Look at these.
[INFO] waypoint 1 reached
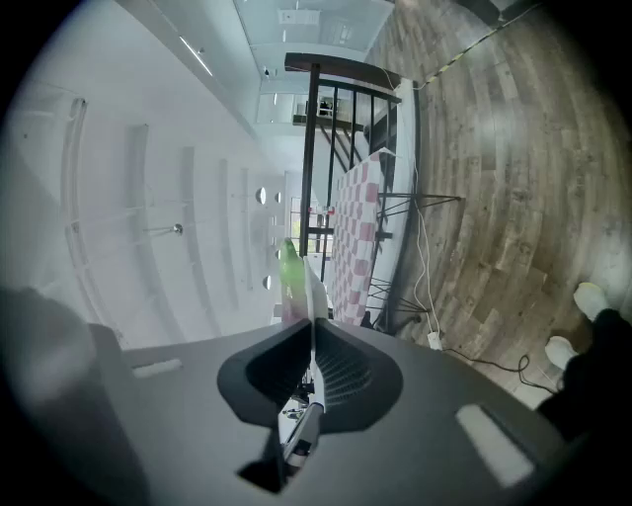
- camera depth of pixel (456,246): 33 inches.
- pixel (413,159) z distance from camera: 45 inches.
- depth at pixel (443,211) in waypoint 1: 37 inches.
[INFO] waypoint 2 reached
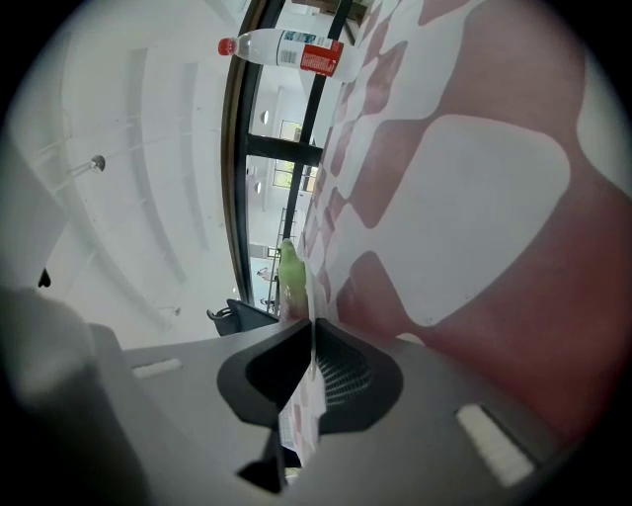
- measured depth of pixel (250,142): 14 inches.
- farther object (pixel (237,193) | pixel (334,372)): Pixel (237,193).
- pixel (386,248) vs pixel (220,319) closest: Pixel (386,248).
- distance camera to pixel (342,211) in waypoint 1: 41 inches.
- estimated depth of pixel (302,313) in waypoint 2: 4 inches.
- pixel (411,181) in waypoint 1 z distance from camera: 47 inches.
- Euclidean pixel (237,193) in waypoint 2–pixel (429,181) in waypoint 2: 21 inches.
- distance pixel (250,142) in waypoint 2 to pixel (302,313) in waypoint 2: 19 inches.
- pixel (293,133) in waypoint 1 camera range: 126 inches.
